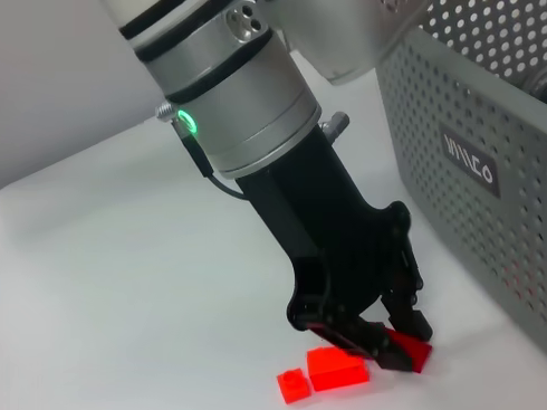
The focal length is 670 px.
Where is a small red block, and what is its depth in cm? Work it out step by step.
Location: (293, 382)
Endpoints: (288, 371), (299, 398)
Apparent size = √((299 − 288)² + (398 − 371)²) = 29 px
True size ≈ 1.7 cm
Distance from the camera = focal length × true size / apparent size = 670 × 1.7 / 29 = 39.3 cm
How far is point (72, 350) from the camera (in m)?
0.51
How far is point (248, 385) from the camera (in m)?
0.42
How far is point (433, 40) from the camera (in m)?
0.32
